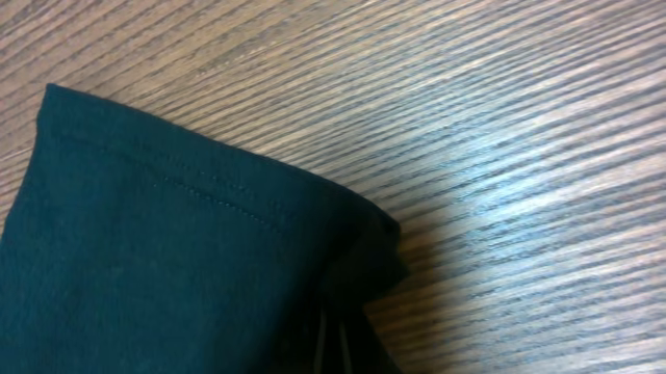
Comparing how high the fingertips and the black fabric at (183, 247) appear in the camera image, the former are lower.
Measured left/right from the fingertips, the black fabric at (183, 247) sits 0.049 m to the left.
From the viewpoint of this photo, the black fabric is 0.111 m away.
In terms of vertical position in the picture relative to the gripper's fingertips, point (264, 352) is further down.
